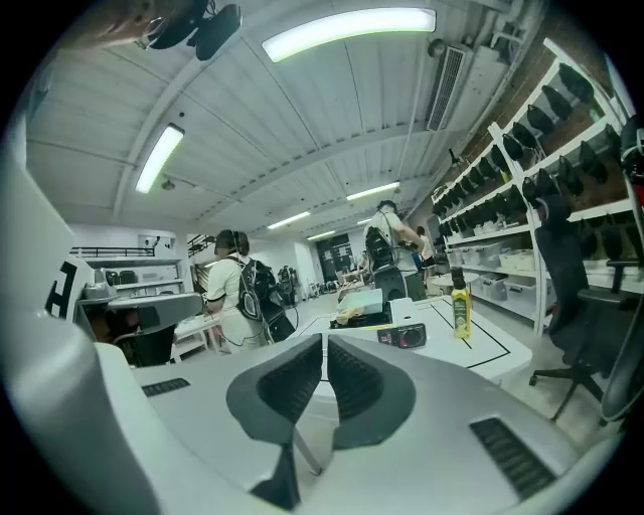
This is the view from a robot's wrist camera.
Please compare the surface at (x=359, y=172) and the surface at (x=303, y=156) and say which is nearer to the camera.
The surface at (x=303, y=156)
Find out if the surface at (x=248, y=171) is farther than 1 m from the camera
Yes
Guess how far the surface at (x=315, y=117) is from the lens. (Unit: meters)
1.63 m
depth of the surface at (x=299, y=168)
(Unit: meters)
2.44 m
What's the camera's distance to the surface at (x=461, y=216)? (Unit: meters)
1.91 m
How far is the surface at (x=271, y=152) from where the picture was taken? (Unit: meters)
2.12 m
Could you tell me how far apart the surface at (x=315, y=117) and the surface at (x=299, y=168) really are? (Unit: meters)
0.94 m
